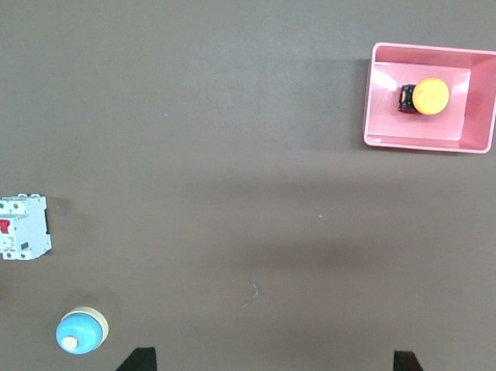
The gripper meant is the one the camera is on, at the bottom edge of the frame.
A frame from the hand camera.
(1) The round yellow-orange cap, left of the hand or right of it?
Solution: Right.
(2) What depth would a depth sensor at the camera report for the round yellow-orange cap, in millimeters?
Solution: Approx. 429 mm.
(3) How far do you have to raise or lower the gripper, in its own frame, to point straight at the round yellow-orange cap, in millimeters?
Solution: Up: 155 mm.
